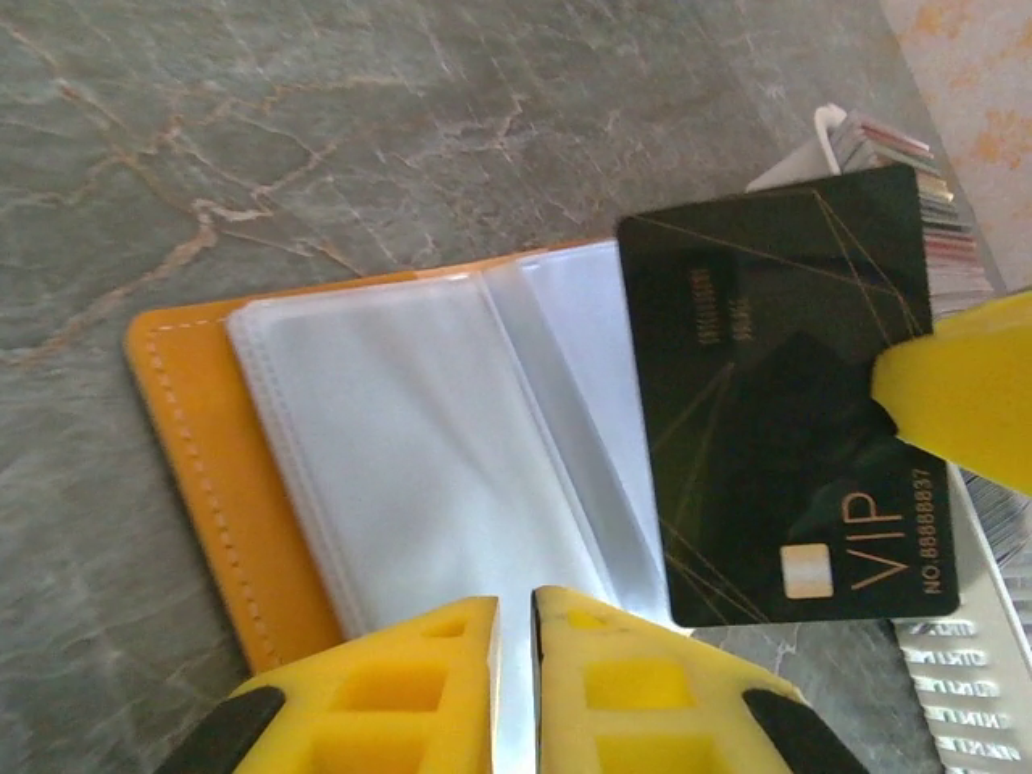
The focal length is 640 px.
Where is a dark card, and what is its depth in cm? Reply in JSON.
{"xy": [768, 297], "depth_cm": 11.9}
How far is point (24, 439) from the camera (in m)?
0.089
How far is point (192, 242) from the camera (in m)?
0.113
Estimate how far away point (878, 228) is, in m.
0.112
